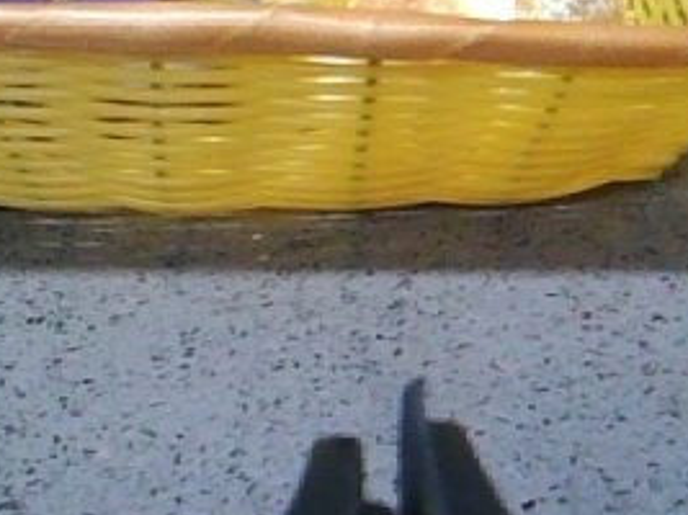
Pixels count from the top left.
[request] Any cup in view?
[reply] nope
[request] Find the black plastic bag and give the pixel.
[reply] I can't find the black plastic bag in this picture.
